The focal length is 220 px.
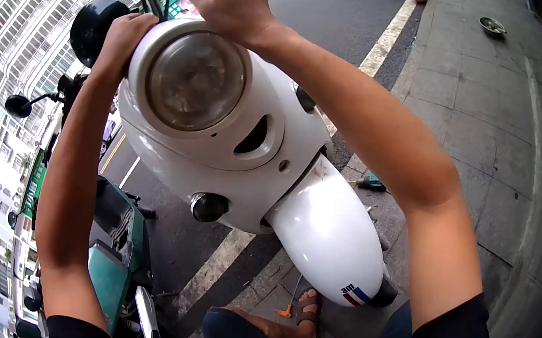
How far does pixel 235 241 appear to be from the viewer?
3.578 feet

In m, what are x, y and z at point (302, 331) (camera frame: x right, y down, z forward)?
(0.114, 0.529, 0.552)

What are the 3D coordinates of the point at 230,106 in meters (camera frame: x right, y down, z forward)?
(-0.055, -0.086, 0.285)

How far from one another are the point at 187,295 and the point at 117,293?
1.585ft

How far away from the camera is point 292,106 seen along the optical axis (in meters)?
0.35

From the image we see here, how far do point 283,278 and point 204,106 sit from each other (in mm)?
832

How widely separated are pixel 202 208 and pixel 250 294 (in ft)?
2.38

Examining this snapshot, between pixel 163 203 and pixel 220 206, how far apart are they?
1546 millimetres

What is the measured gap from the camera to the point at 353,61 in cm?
133.3

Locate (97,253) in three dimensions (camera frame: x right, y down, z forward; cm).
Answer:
(-82.8, 40.9, 72.9)

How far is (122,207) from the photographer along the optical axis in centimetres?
123.3

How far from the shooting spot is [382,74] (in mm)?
1129

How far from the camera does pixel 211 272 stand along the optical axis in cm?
105.3

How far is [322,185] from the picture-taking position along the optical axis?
0.42m

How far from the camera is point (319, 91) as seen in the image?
0.639 feet

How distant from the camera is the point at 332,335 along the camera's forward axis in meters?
0.62

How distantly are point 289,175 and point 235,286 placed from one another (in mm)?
822
